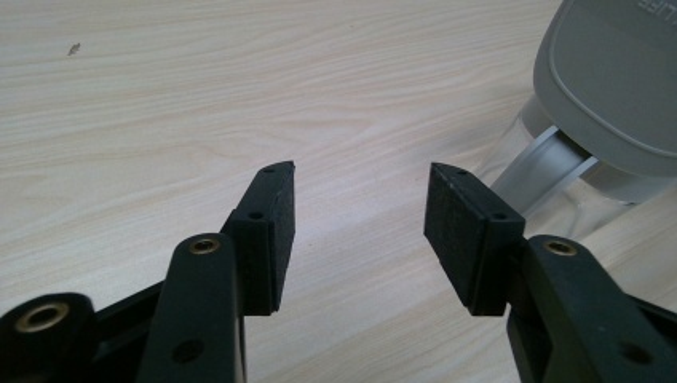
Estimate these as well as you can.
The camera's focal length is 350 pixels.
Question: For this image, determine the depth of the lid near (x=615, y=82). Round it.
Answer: approximately 12 centimetres

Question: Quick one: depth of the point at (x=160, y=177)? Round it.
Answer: approximately 21 centimetres

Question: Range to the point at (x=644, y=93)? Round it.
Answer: approximately 11 centimetres

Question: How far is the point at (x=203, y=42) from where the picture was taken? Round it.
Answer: approximately 29 centimetres

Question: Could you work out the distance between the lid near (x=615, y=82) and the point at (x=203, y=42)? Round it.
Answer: approximately 29 centimetres

